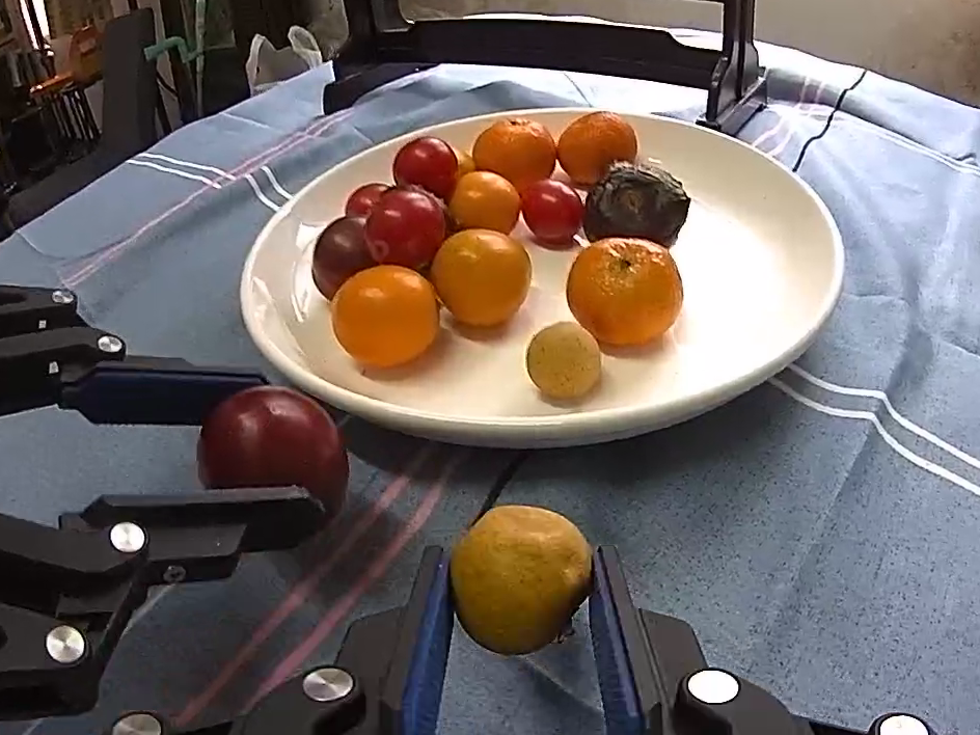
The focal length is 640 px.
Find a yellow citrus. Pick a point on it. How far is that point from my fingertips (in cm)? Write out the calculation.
Where the fingertips would meet: pixel (527, 580), depth ≈ 12.9 cm
Yellow citrus: pixel (520, 578), depth ≈ 10.9 cm
Ahead = object depth - fingertip depth = 10.9 - 12.9 = -2.0 cm
Right of the fingertips ≈ -0.1 cm
Down from the fingertips ≈ -0.6 cm
Total distance = √(ahead² + right² + down²) = √((-2.0)² + (-0.1)² + (-0.6)²) = 2.1 cm
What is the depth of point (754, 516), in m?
0.185
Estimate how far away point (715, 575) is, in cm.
17.1
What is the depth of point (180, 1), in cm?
142.4
